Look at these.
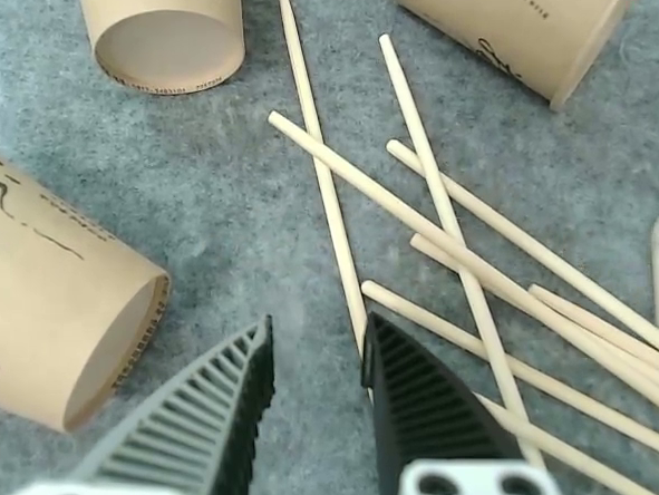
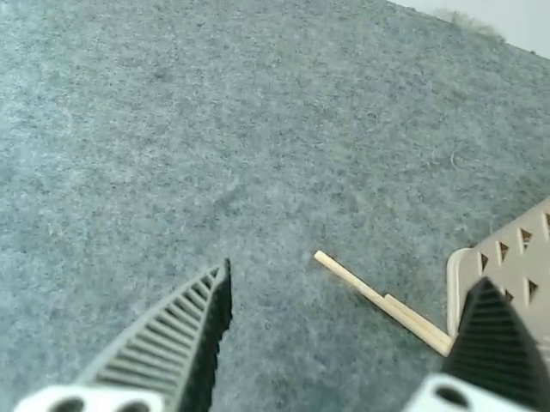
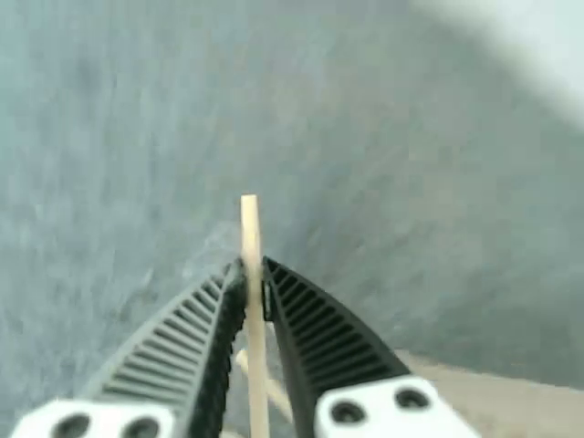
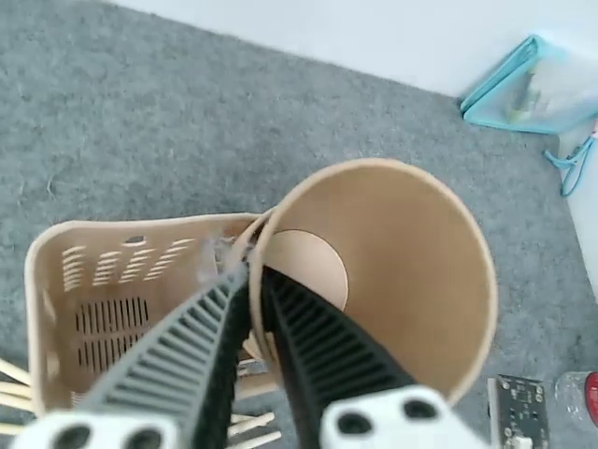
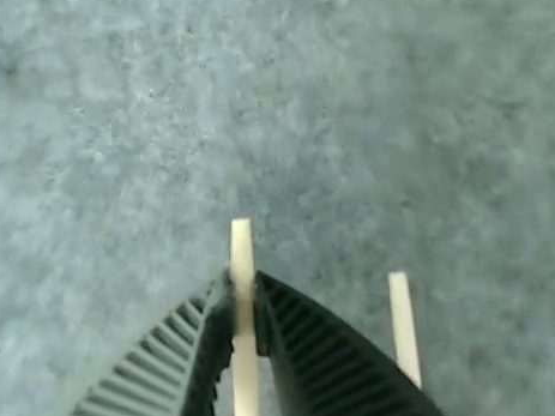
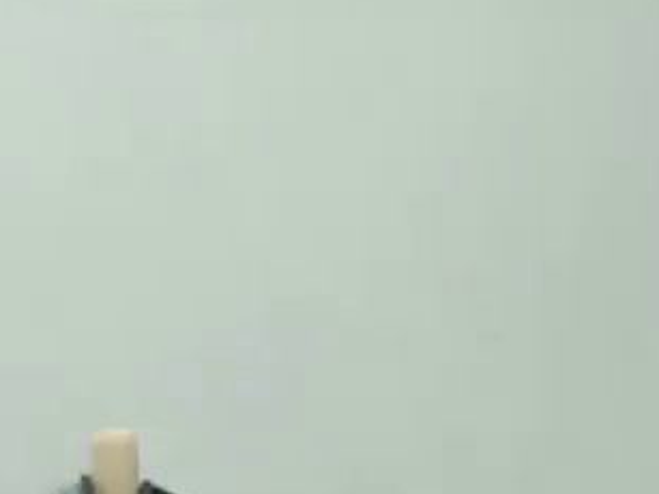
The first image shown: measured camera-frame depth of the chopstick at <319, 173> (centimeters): 19.3
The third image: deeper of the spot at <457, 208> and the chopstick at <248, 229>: spot at <457, 208>
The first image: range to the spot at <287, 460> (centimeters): 16.6
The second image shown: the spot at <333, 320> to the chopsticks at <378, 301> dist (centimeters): 2.7
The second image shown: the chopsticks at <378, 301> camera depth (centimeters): 21.1
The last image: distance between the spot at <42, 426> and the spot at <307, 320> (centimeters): 17.5
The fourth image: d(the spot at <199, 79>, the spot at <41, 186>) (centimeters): 17.4
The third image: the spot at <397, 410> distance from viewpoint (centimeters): 7.3
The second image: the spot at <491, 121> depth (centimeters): 28.5
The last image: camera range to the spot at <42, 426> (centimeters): 55.5
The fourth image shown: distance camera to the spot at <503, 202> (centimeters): 55.4
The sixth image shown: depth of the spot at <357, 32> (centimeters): 50.0
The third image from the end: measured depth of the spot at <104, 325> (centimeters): 29.2
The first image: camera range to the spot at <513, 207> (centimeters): 19.1
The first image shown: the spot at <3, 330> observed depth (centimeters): 12.1
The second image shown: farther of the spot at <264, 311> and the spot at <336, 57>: spot at <336, 57>
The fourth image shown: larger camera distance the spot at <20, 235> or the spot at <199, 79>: spot at <199, 79>
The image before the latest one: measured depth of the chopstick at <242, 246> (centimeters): 13.5
